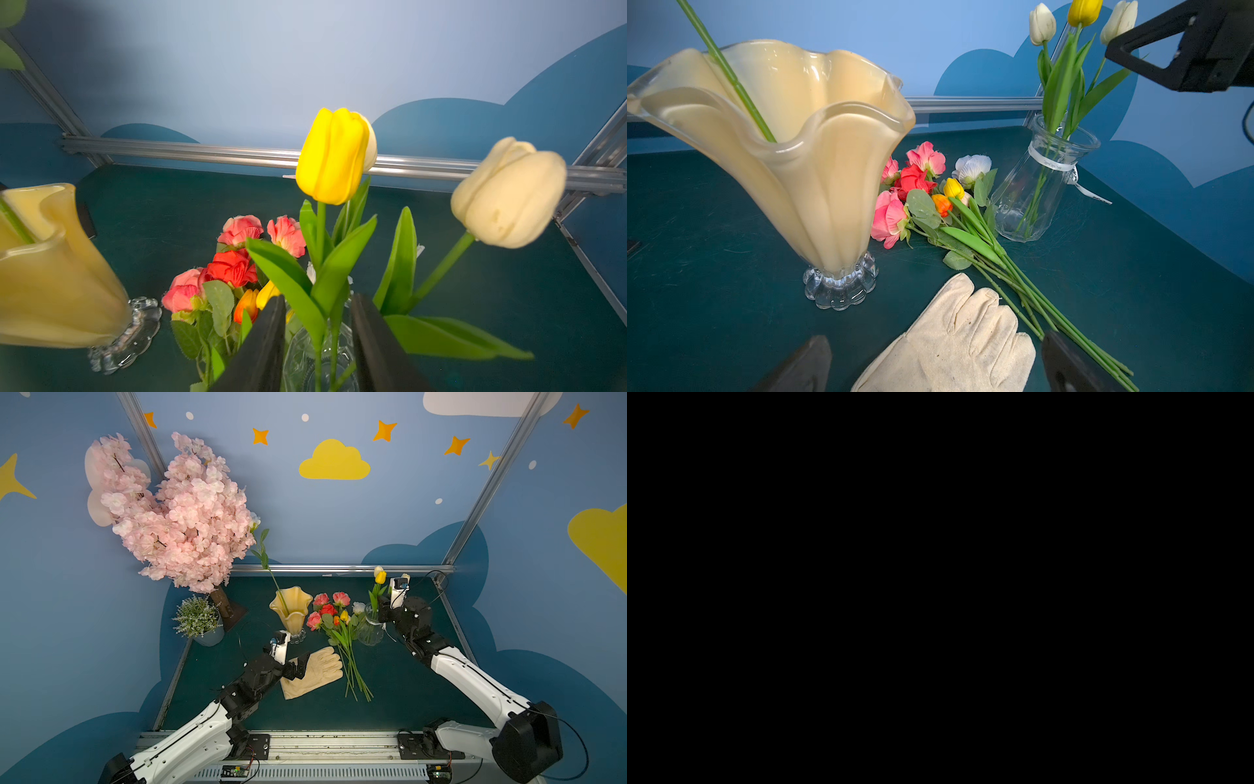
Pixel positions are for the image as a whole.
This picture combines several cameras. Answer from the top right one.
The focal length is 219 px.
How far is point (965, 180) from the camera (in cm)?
43.9
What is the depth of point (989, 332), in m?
0.269
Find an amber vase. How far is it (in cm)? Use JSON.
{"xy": [789, 153], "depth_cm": 10.3}
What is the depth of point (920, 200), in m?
0.340
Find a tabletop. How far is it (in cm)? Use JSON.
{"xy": [711, 237], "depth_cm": 28.7}
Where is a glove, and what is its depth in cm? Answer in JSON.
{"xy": [959, 346], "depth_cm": 25.3}
